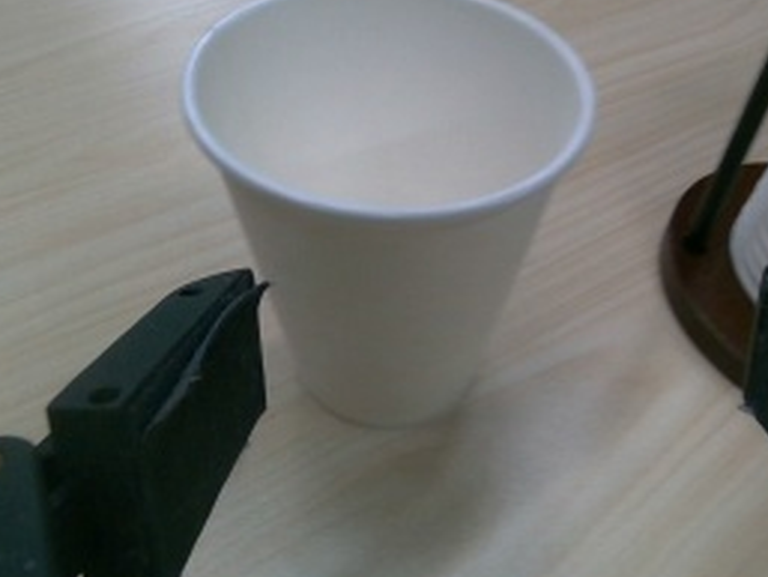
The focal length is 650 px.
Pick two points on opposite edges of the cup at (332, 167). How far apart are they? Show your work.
Actual size: about 7.0 cm
Edges: (182, 97), (521, 255)
Size in the image = sqrt((521 - 182)^2 + (255 - 97)^2) = 374 px
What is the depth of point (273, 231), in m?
0.114
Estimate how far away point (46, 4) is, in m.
0.298
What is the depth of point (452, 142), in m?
0.163
